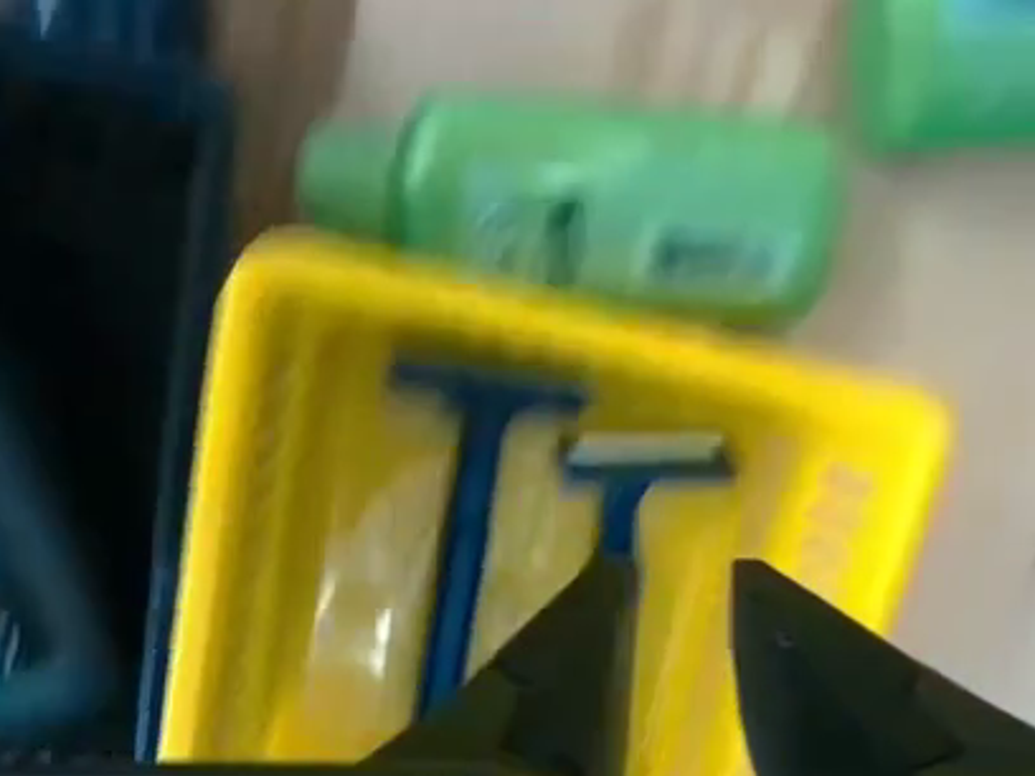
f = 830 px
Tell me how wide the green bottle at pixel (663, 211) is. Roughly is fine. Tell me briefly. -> Just about 3 centimetres.
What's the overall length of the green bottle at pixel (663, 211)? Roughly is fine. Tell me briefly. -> Probably 10 centimetres.
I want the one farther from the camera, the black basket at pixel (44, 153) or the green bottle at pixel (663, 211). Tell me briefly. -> That would be the green bottle.
